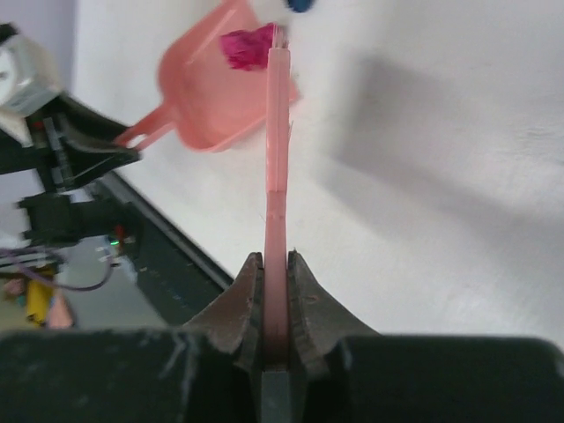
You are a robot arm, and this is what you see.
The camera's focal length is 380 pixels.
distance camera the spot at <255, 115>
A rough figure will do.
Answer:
15 in.
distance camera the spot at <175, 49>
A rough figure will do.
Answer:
16 in.
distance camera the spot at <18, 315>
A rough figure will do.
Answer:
117 in.
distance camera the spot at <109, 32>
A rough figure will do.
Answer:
25 in.
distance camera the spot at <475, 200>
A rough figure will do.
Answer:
10 in.
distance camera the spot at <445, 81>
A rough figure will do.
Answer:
10 in.
